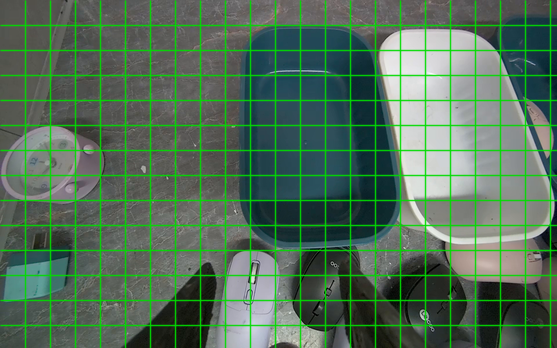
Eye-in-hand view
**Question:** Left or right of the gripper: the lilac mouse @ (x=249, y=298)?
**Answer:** Left.

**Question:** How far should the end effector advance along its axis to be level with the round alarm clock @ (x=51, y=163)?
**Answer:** 14.5 centimetres.

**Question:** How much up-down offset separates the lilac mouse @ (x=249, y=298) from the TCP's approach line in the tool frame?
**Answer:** 11.3 centimetres down.

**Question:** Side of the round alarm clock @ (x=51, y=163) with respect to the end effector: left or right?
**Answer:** Left.

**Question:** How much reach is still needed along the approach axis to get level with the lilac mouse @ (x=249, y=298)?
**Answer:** 5.8 centimetres.

